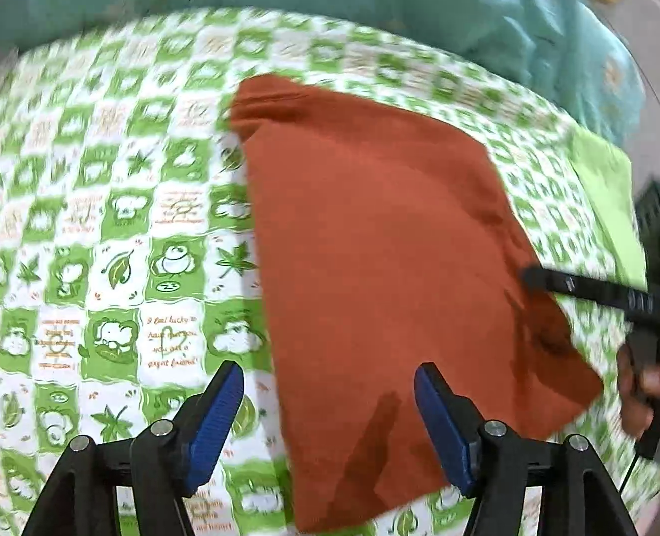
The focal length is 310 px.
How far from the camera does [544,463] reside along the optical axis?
53mm

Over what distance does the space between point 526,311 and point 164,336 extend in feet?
0.89

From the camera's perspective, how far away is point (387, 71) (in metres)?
0.31

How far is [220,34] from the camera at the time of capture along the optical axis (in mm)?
240

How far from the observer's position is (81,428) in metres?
0.12

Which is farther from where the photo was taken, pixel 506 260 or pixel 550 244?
pixel 550 244

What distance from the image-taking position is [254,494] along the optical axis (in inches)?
5.20

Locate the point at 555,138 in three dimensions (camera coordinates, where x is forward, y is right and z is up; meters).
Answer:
(0.411, 0.404, 0.240)

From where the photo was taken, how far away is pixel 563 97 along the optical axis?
387 millimetres

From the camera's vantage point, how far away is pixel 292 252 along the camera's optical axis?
184 millimetres

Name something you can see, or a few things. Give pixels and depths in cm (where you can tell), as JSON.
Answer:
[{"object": "green-and-white cartoon-print sheet", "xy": [109, 249], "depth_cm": 17.2}, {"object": "rust-orange cloth", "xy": [385, 275]}, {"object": "light green cloth", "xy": [606, 189]}]

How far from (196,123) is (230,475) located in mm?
263

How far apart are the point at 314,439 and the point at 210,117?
0.841ft

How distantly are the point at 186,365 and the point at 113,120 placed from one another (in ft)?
0.73

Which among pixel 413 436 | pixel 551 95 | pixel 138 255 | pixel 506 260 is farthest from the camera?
pixel 551 95

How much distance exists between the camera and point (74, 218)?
0.17 metres

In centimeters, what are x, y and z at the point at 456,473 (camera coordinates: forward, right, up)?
(6.2, 3.3, -5.2)

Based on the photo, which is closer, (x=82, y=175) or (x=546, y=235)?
(x=82, y=175)
